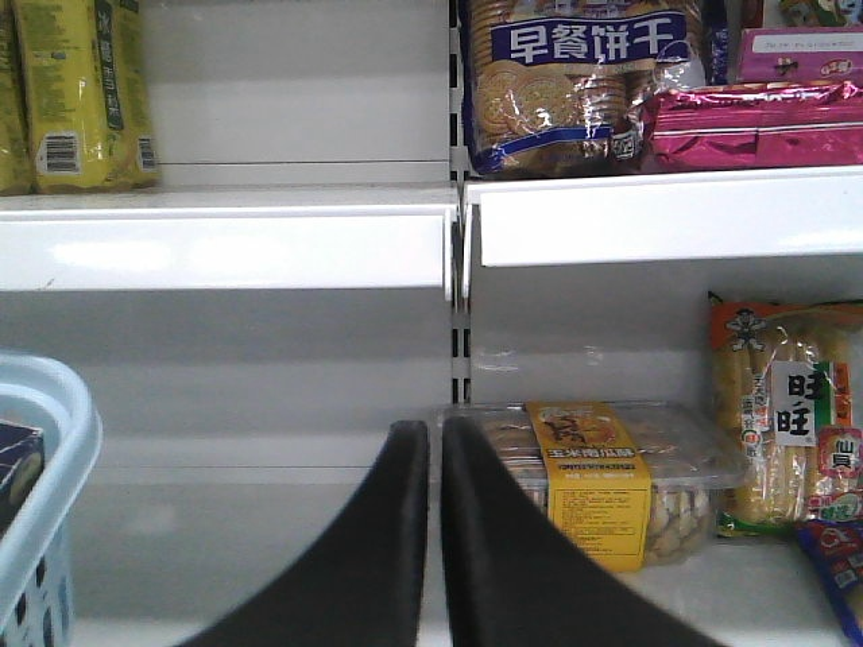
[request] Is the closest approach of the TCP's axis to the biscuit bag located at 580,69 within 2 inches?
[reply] no
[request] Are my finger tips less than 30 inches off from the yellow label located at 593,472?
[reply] yes
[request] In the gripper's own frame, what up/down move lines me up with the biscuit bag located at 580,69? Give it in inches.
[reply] The gripper's vertical error to the biscuit bag located at 580,69, expressed in its own frame, is 2.1 inches up.
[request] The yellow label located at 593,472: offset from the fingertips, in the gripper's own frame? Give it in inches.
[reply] It's 4.7 inches to the right, 8.3 inches down and 11.6 inches forward in the gripper's frame.
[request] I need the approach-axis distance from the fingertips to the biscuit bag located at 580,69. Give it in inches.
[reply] The biscuit bag located at 580,69: 15.7 inches.
